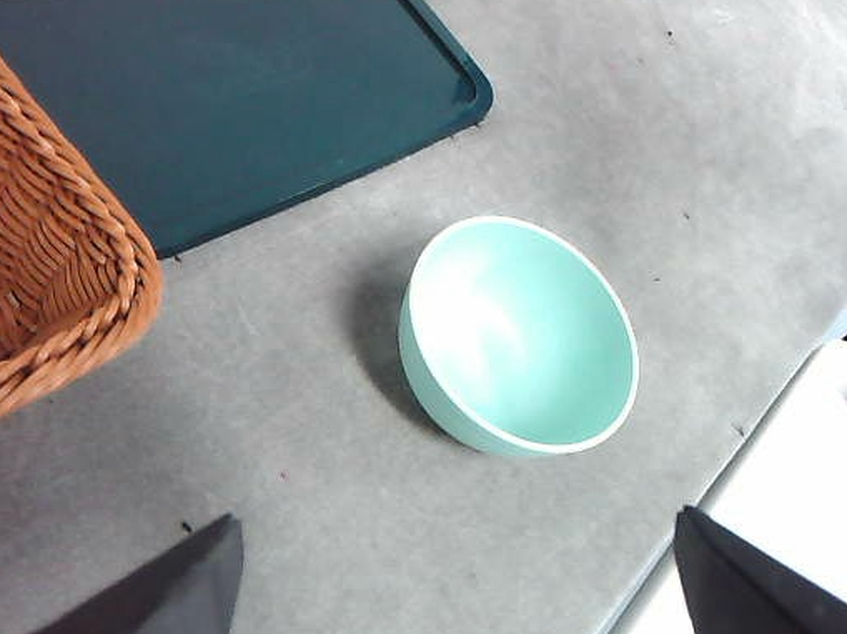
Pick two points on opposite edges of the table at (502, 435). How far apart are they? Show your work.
Actual span ~ 25.5 cm
Edges: (267, 221), (643, 564)
Apparent span = sqrt((643 - 267)**2 + (564 - 221)**2) = 509 px
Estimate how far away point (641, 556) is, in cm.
38.5
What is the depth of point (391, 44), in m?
0.466
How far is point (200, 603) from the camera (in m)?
0.105
